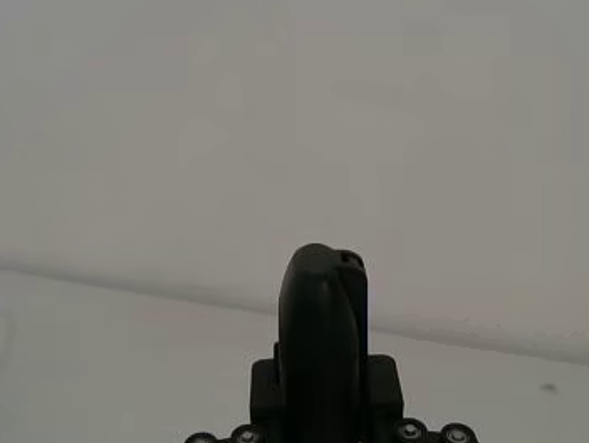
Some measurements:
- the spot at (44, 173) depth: 53.1 centimeters.
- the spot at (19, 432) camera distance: 35.2 centimeters.
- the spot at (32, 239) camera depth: 56.0 centimeters.
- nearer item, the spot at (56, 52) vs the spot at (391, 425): The spot at (391, 425).
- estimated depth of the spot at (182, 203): 49.7 centimeters.
